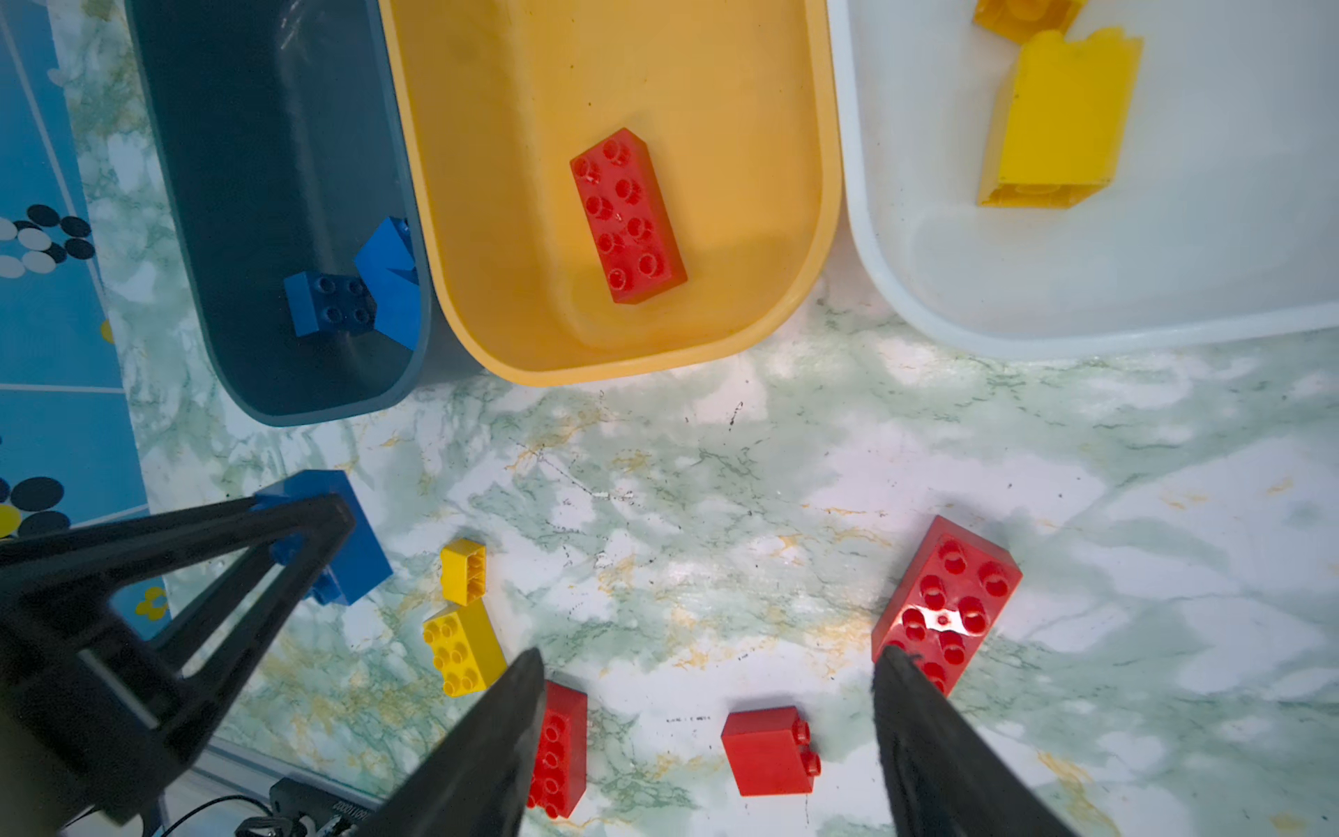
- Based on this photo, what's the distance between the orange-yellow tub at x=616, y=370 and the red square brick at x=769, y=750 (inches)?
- I'd say 7.4 in.
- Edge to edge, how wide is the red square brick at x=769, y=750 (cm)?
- 4.2 cm, roughly.
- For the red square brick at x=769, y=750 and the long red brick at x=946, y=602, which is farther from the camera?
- The red square brick, by depth.
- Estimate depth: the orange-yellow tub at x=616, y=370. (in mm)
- About 171 mm from the camera.
